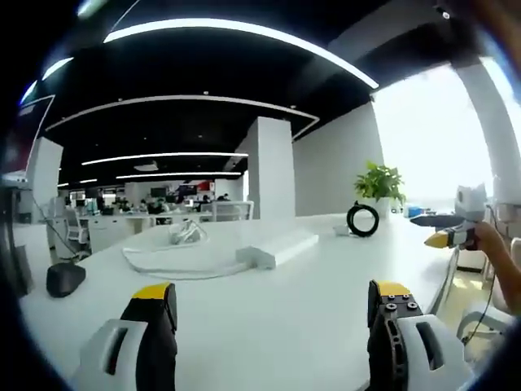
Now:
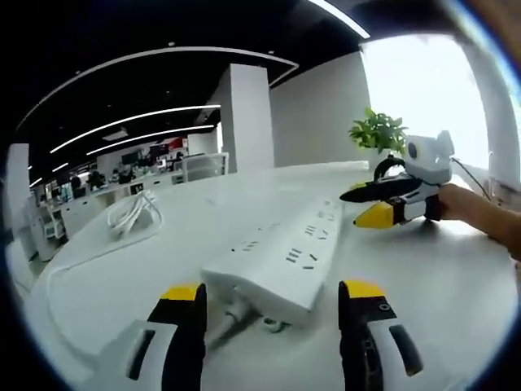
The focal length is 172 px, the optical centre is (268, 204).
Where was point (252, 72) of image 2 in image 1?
[278, 125]
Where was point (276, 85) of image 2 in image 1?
[299, 138]
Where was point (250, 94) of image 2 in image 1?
[274, 147]
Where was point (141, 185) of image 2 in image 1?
[169, 219]
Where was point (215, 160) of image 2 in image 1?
[240, 208]
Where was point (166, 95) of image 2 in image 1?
[198, 139]
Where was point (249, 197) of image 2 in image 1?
[265, 232]
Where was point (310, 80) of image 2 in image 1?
[329, 133]
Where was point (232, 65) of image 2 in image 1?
[259, 118]
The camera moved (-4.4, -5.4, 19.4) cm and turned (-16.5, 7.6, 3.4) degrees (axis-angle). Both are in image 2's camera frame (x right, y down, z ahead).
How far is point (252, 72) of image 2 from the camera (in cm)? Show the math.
In image 1: (278, 125)
Lens distortion: too large to triangulate
Depth by eye: about 214.1 cm
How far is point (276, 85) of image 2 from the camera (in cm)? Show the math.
In image 1: (299, 138)
Lens distortion: too large to triangulate
Depth by eye: about 295.3 cm
